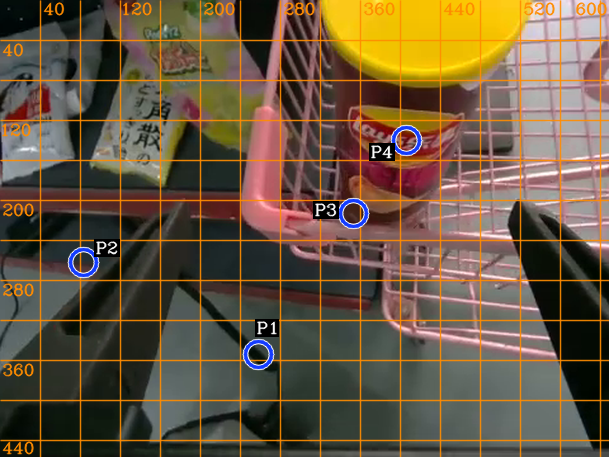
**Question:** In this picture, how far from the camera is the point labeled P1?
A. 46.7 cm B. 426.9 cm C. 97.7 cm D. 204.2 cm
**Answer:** C

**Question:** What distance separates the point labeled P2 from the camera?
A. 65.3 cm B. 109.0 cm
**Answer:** B

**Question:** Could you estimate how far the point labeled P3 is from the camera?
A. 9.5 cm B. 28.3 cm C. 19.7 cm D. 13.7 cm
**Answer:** B

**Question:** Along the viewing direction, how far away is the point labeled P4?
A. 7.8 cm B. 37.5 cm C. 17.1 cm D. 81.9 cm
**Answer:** C

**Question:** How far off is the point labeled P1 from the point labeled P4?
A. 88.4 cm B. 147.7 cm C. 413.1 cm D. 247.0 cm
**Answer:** A

